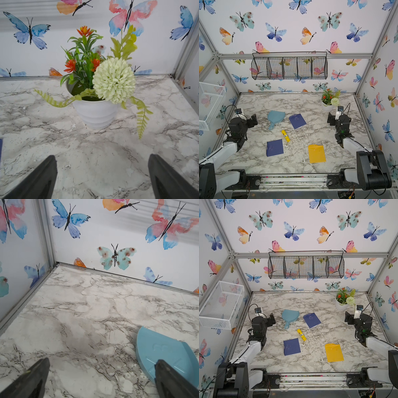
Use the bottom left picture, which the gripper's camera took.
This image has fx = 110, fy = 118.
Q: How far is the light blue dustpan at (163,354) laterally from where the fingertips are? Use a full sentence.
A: The lateral move that lines the hand up with the light blue dustpan at (163,354) is 15.2 cm right.
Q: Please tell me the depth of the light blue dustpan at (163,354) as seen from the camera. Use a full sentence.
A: From the lens, the light blue dustpan at (163,354) is about 26.7 cm away.
